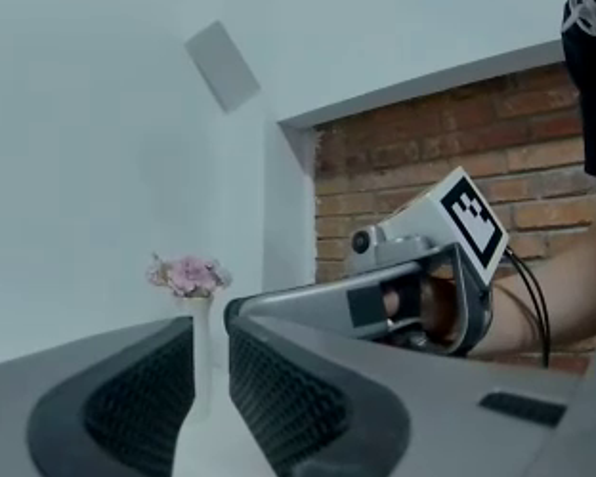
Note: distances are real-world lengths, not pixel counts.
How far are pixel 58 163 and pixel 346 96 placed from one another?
2.081 ft

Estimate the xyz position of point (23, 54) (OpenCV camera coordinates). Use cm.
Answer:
(-50.2, -34.2, 30.9)

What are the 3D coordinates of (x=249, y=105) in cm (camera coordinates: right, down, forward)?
(-11.8, -35.3, 70.9)

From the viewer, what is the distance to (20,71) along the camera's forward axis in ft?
1.021

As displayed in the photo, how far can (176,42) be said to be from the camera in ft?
2.015

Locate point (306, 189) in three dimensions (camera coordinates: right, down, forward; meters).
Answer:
(0.027, -0.137, 0.830)

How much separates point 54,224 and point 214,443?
50.0 cm

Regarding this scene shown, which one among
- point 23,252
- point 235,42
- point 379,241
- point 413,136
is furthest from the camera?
point 413,136

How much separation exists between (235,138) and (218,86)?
0.163 metres

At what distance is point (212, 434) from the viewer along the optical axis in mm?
487

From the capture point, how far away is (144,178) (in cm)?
56.1

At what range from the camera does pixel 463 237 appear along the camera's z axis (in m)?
0.177

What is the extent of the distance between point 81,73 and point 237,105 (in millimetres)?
421

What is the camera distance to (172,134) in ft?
2.035

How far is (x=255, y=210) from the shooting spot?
692 millimetres

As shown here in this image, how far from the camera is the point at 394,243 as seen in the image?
201 millimetres

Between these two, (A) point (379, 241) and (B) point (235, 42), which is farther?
(B) point (235, 42)

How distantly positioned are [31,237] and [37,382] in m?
0.505

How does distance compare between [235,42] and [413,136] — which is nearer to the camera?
[235,42]

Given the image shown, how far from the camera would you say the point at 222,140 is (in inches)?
29.45

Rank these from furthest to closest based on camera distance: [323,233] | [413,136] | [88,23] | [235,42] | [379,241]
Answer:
[323,233], [413,136], [235,42], [88,23], [379,241]

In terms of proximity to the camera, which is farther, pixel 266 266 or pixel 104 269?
pixel 266 266

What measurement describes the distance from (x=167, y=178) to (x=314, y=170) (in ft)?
1.395
